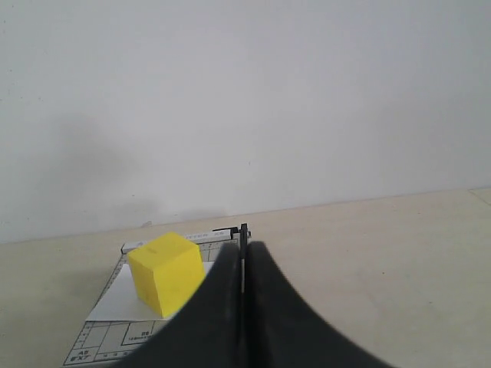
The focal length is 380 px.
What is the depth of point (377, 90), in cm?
64.4
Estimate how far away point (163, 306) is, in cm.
41.7
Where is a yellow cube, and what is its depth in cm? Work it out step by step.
Position in the image: (167, 271)
Endpoints: (137, 290), (200, 258)
Span in pixels = √((200 - 137)² + (290 - 258)²) = 71 px
True span ≈ 8.4 cm
Distance = focal length × true span / span in pixels = 380 × 8.4 / 71 = 45.0 cm
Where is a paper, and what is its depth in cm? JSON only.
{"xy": [120, 304], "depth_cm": 45.5}
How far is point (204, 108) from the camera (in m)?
0.652
